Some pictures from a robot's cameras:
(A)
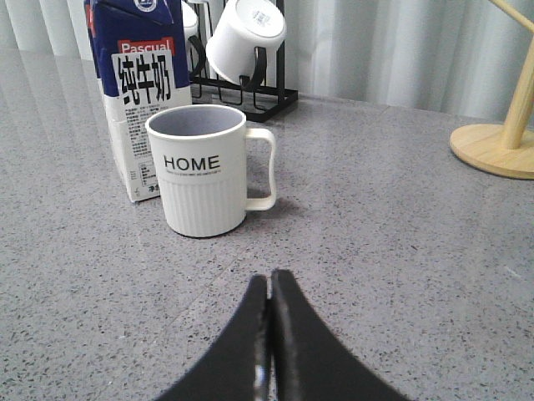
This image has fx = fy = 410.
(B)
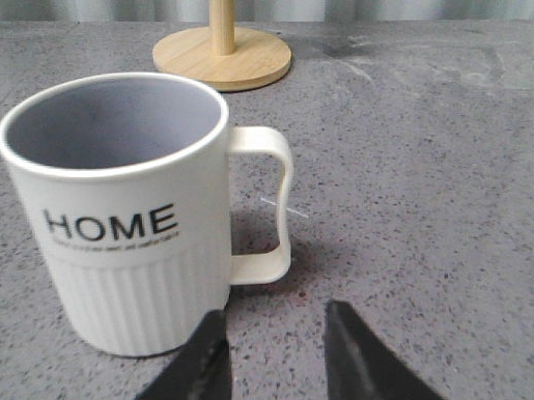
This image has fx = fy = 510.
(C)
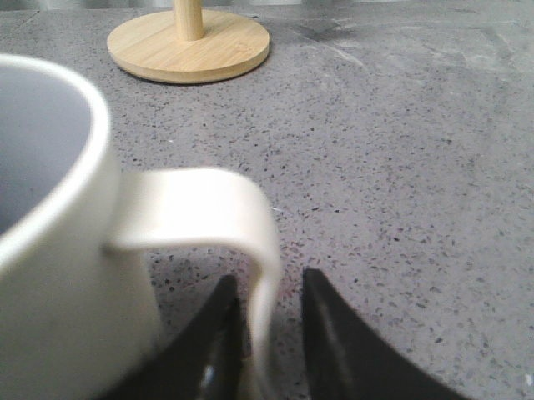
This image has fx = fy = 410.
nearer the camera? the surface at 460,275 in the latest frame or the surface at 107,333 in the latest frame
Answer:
The surface at 107,333 in the latest frame.
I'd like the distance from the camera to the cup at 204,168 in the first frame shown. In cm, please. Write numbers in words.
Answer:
Thirty-two centimetres.
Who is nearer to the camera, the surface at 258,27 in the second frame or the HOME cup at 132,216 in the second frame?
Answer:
The HOME cup at 132,216 in the second frame.
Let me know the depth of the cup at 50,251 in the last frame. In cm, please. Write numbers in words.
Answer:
Five centimetres.
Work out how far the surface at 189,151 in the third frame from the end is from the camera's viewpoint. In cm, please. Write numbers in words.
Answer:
Thirty-one centimetres.
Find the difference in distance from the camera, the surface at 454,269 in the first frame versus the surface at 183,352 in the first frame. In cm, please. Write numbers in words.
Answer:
Six centimetres.
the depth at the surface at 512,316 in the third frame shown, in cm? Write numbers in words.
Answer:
Fifteen centimetres.
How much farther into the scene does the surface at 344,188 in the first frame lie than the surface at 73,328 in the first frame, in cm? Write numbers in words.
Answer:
Sixteen centimetres.
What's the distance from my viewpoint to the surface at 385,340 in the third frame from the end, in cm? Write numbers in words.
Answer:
Twenty-six centimetres.
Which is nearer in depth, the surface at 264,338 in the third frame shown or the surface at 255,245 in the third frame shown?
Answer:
The surface at 255,245 in the third frame shown.
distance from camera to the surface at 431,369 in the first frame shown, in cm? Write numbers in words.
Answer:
Twenty-five centimetres.
